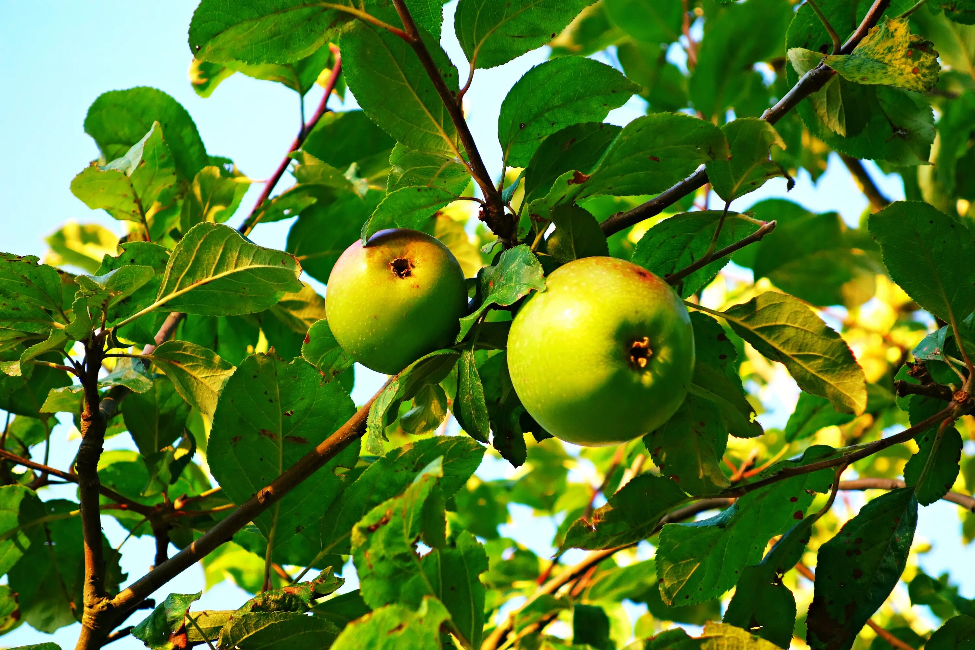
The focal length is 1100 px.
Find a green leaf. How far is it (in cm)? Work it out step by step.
Pixel: (279, 439)
Edges: (273, 356), (289, 562)
Span in pixels = √((289 - 273)² + (562 - 356)²) = 207 px
Actual span ≈ 8.3 cm
Distance = focal length · actual span / span in pixels = 1100 · 8.3 / 207 = 44.1 cm
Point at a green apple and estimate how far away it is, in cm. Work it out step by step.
Pixel: (602, 353)
Edges: (543, 427), (660, 279)
Span in pixels = √((660 - 543)² + (427 - 279)²) = 189 px
Actual span ≈ 6.3 cm
Distance = focal length · actual span / span in pixels = 1100 · 6.3 / 189 = 36.7 cm
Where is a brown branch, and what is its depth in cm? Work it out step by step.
Pixel: (241, 514)
Edges: (110, 616), (381, 390)
Span in pixels = √((381 - 110)² + (616 - 390)²) = 353 px
Actual span ≈ 13.5 cm
Distance = focal length · actual span / span in pixels = 1100 · 13.5 / 353 = 42.1 cm
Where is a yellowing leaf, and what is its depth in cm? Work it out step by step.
Pixel: (890, 58)
Edges: (827, 57), (937, 60)
Span in pixels = √((937 - 827)² + (60 - 57)²) = 110 px
Actual span ≈ 4.0 cm
Distance = focal length · actual span / span in pixels = 1100 · 4.0 / 110 = 40.0 cm
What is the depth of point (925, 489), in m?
0.475
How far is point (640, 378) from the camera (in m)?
0.365
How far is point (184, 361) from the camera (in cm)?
46.6
